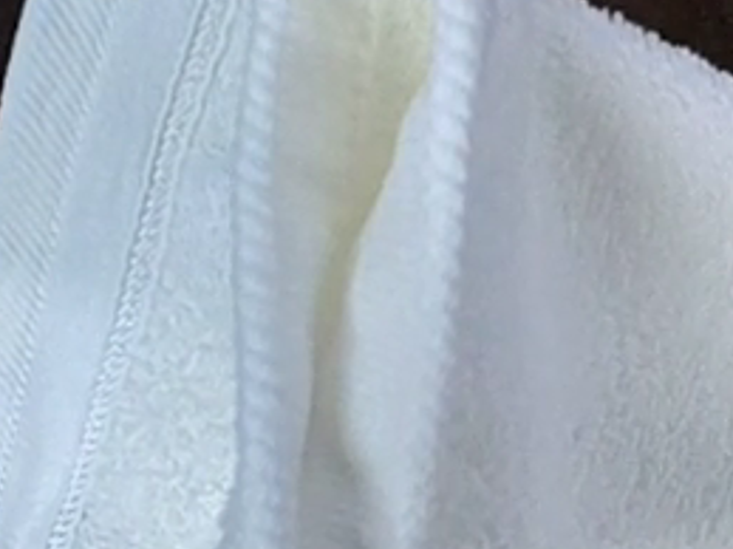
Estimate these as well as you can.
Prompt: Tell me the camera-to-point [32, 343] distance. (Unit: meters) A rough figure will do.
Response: Around 0.17 m.

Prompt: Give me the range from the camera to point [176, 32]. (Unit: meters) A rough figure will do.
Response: The depth is 0.15 m.

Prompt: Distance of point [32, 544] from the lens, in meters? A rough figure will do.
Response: Around 0.17 m.

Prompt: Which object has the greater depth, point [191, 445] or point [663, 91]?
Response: That would be point [191, 445].

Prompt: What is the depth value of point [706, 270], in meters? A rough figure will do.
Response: I'd say 0.12 m.

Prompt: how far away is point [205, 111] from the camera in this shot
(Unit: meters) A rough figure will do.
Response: Approximately 0.15 m.

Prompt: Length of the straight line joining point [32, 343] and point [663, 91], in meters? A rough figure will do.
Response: I get 0.12 m.

